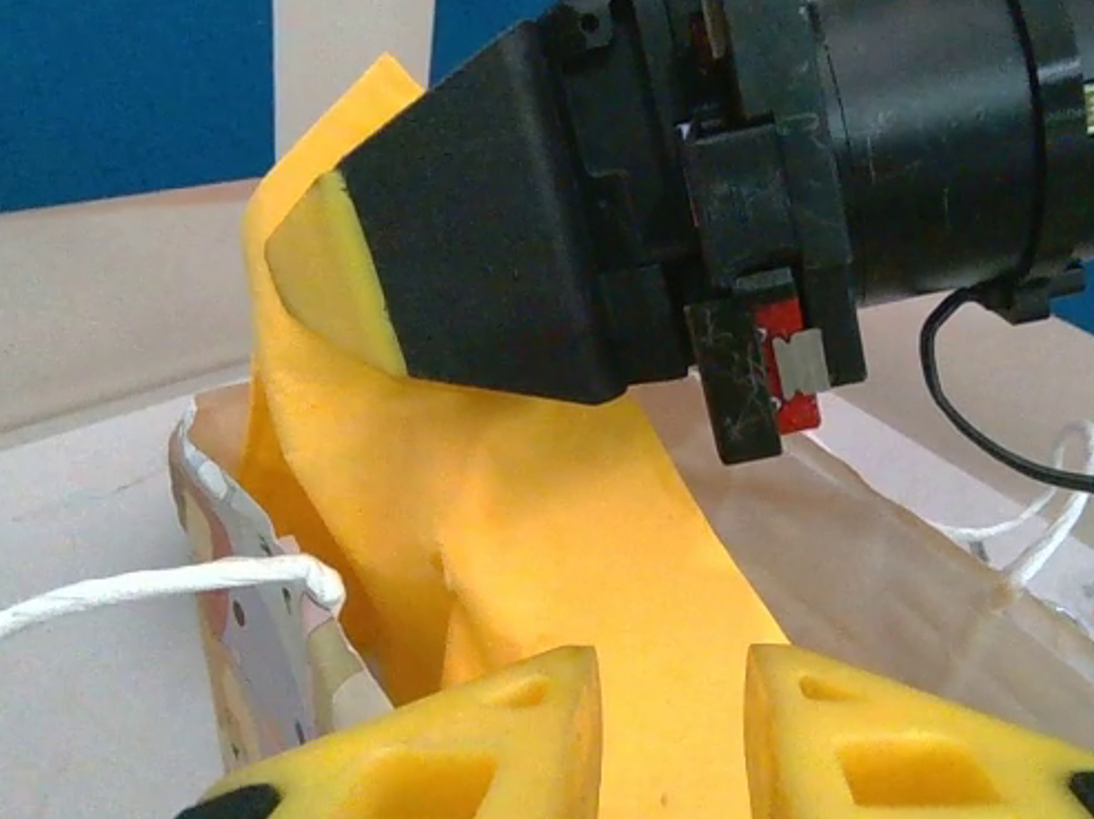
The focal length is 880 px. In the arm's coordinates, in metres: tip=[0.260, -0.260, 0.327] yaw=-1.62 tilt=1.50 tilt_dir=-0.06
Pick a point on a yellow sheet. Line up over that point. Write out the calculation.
Yellow sheet: at (547, 544)
Where the gripper would land: below the image
Offset right in the image ≈ -0.015 m
Offset up in the image ≈ 0.063 m
Image right, in the arm's axes = (cos(yaw), sin(yaw)) = (cos(-1.62), sin(-1.62)) = (-0.049, -0.999)
Image up, in the arm's axes = (-sin(yaw), cos(yaw)) = (0.999, -0.049)
Move = offset right * image right + offset up * image up = -0.015 * (-0.049, -0.999) + 0.063 * (0.999, -0.049) = (0.064, 0.012) m
Goal = tip + move = (0.260, -0.260) + (0.064, 0.012) = (0.324, -0.248) m
Distance to move = sqrt(0.064^2 + 0.012^2) = 0.065 m
Already lined up (within 0.02 m)? 0.065 >= 0.02, so no
